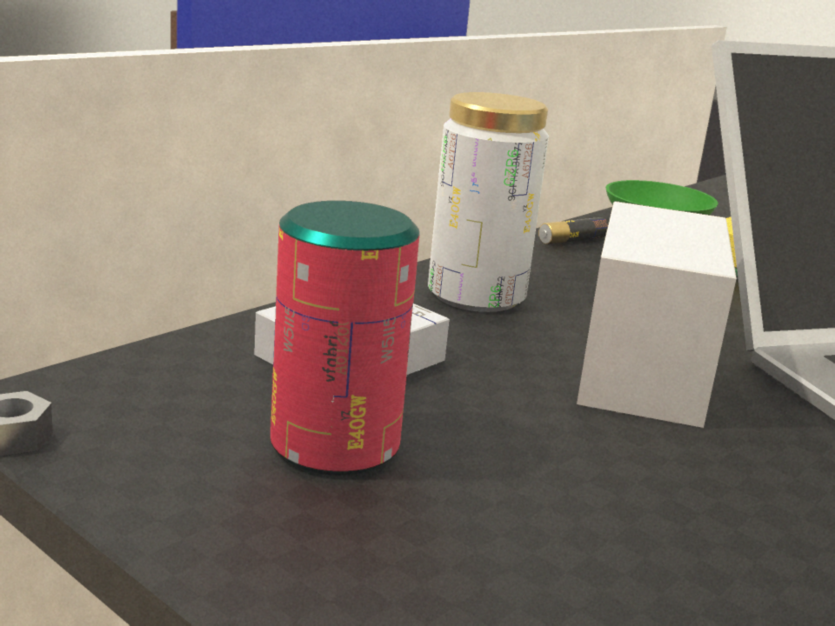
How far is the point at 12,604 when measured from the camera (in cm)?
96.3

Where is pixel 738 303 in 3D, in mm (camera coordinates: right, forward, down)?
(246, 776, -7)

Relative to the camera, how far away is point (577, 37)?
4.527 feet

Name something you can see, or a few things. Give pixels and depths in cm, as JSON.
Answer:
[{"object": "box", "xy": [658, 314], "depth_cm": 55.8}, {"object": "battery", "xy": [573, 230], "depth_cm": 87.6}]

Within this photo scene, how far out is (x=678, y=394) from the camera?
0.571 m

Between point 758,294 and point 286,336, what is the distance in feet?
1.145

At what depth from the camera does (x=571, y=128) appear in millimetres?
1440

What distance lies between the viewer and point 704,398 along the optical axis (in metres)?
0.569

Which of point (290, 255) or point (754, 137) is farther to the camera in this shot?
point (754, 137)

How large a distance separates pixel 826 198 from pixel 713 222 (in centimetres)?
11.4

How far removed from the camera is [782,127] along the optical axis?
695mm

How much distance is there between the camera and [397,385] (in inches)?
19.28

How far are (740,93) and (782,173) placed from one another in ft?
0.202

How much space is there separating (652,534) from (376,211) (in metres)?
0.200

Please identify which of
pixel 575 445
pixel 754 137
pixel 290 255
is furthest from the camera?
pixel 754 137

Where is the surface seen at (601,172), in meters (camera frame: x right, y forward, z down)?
(0.280, 1.541, -0.214)

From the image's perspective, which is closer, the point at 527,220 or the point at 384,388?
the point at 384,388

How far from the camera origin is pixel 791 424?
59.0 cm
